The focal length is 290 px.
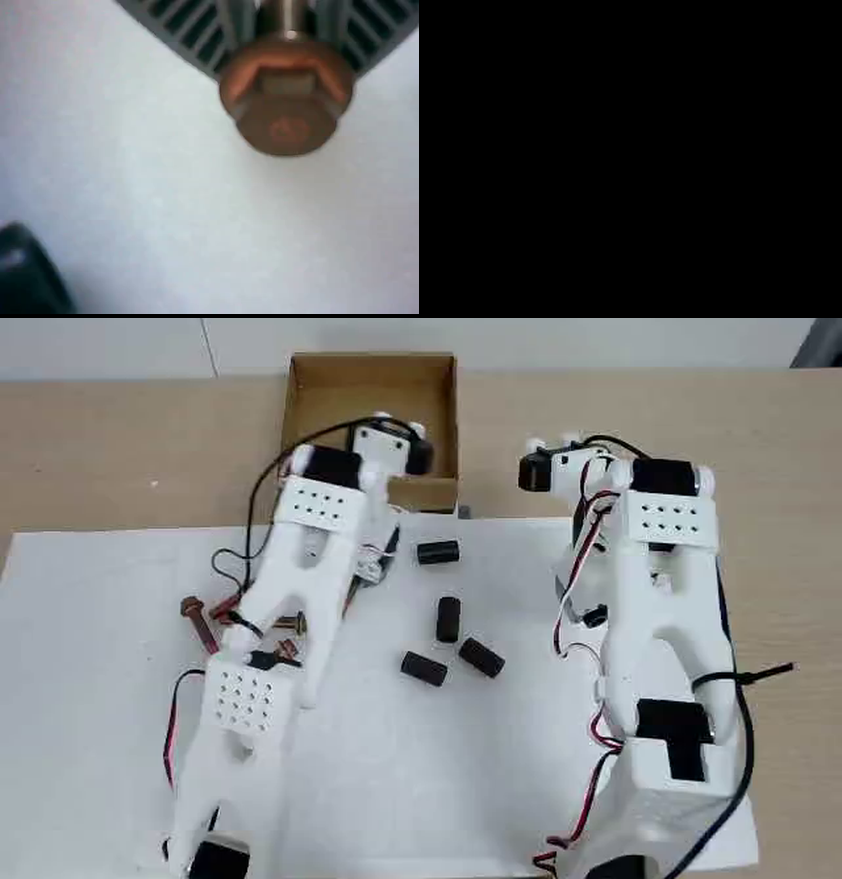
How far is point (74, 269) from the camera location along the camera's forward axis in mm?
191

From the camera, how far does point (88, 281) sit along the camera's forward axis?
194 millimetres
